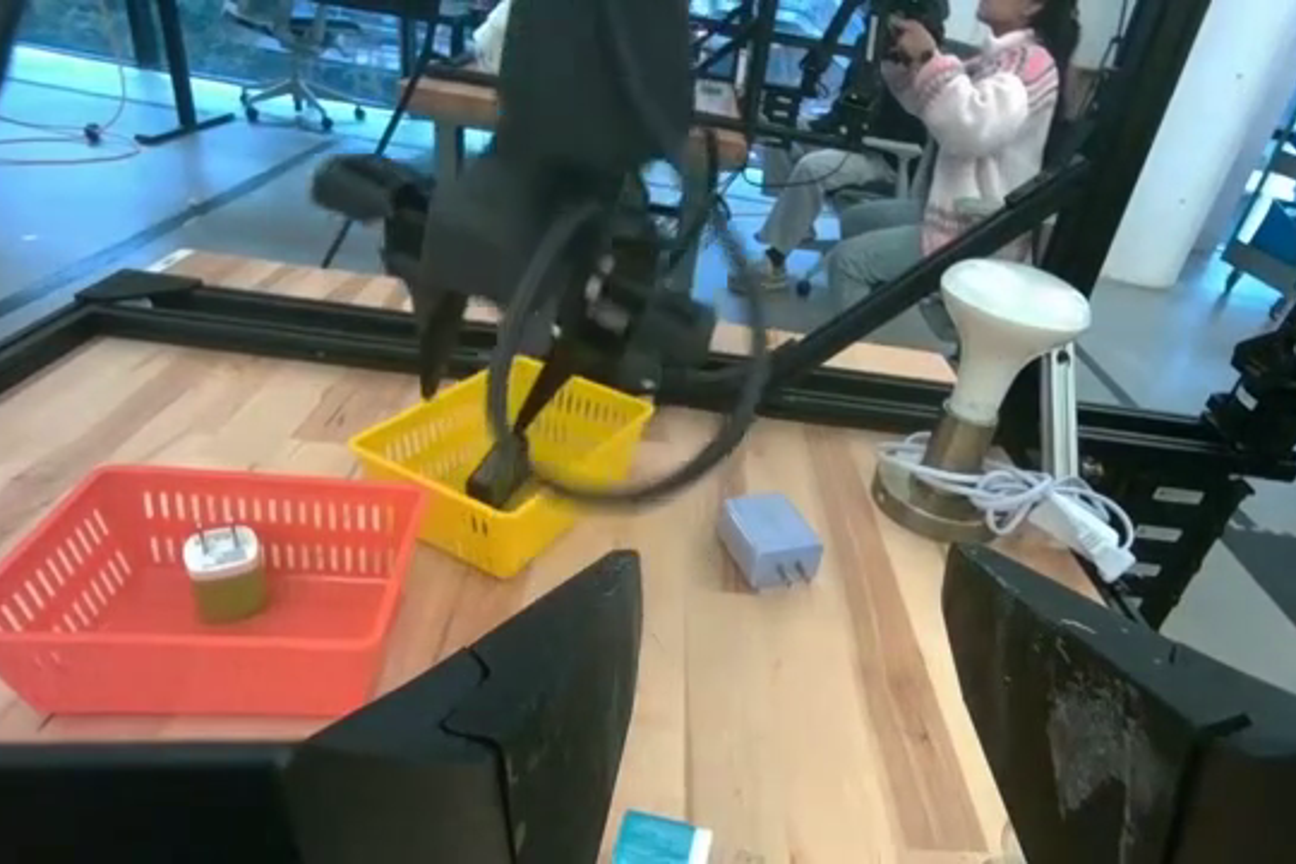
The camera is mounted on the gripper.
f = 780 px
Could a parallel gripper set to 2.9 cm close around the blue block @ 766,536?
no
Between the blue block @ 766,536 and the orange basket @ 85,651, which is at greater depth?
the blue block
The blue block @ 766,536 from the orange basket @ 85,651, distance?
31.5 cm
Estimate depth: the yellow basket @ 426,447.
46.9 cm
